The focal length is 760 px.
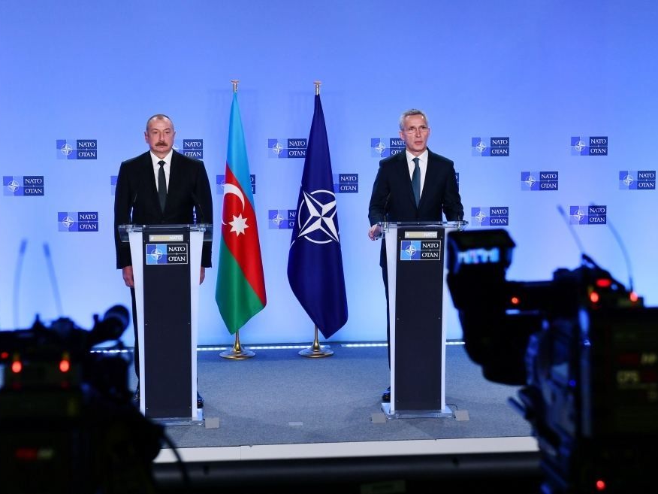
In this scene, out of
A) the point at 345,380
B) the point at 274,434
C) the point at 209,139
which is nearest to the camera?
the point at 274,434

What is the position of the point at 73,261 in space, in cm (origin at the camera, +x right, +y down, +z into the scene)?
(-215, 12, 642)

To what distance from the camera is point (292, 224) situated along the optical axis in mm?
6566

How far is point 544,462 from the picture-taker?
1728 mm

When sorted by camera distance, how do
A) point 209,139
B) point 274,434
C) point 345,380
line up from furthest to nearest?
point 209,139 → point 345,380 → point 274,434

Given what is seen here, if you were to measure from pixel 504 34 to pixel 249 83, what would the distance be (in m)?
2.21

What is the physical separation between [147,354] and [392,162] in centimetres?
185

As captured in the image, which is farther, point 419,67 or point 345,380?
point 419,67

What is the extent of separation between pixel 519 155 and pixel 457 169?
1.82ft

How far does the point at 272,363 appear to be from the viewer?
5.95 m

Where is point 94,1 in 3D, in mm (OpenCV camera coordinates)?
(-1936, -2026, 6273)

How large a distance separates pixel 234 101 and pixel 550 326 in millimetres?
4712

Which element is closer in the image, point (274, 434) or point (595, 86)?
point (274, 434)

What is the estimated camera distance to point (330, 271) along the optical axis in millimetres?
6009

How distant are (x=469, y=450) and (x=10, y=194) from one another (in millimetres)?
4404

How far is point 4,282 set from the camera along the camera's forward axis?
21.1 ft

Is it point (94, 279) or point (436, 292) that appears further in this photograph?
point (94, 279)

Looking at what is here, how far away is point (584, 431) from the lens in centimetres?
145

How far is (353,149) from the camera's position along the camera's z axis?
21.5ft

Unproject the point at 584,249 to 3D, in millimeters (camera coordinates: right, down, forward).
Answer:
(2266, 20, 6812)

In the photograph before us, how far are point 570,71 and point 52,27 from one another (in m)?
4.38

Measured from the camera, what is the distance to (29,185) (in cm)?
630

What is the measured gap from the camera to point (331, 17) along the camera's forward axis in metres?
6.46
